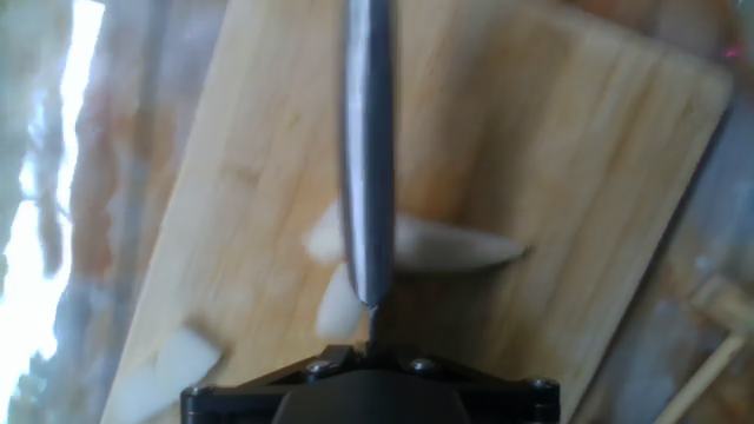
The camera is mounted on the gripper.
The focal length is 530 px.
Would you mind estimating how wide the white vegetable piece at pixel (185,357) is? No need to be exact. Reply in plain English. My estimate is 34 mm.
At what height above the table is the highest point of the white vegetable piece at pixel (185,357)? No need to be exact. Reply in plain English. Its top is 28 mm up.
